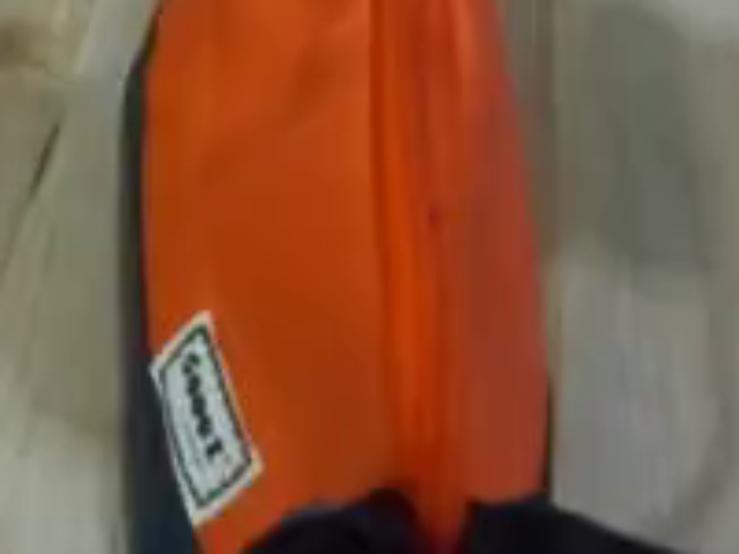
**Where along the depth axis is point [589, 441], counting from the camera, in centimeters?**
32.1 centimeters

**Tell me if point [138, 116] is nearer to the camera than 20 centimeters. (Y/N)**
N

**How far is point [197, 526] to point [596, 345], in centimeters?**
13.7 centimeters

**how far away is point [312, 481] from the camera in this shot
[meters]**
0.224 meters

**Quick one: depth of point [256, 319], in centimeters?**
24.5 centimeters

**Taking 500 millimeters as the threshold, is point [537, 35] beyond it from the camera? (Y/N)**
N

